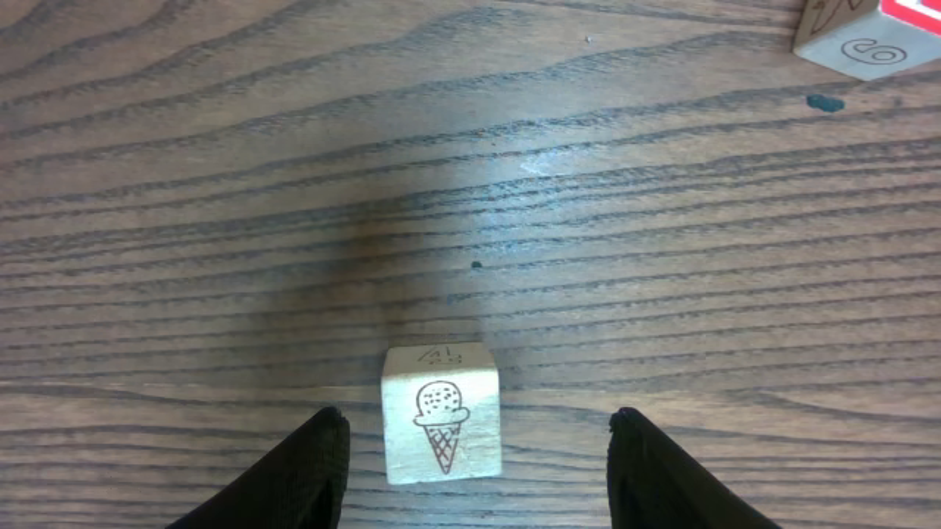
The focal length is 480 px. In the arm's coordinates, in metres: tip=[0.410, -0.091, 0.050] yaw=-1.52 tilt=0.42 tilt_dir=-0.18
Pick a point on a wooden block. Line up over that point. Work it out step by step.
Wooden block: pixel (438, 376)
Spot straight below the gripper: (457, 392)
Error right in the image ≈ -0.005 m
Error up in the image ≈ 0.004 m
Image right, in the arm's axes = (cos(yaw), sin(yaw)) = (cos(-1.52), sin(-1.52)) = (0.051, -0.999)
Image up, in the arm's axes = (-sin(yaw), cos(yaw)) = (0.999, 0.051)
Move = error right * image right + error up * image up = -0.005 * (0.051, -0.999) + 0.004 * (0.999, 0.051) = (0.004, 0.005) m
New position = tip + move = (0.410, -0.091) + (0.004, 0.005) = (0.414, -0.086) m
Distance to move = sqrt(0.004^2 + 0.005^2) = 0.006 m
Lined up before moving (within 0.02 m)? 0.006 < 0.02, so yes
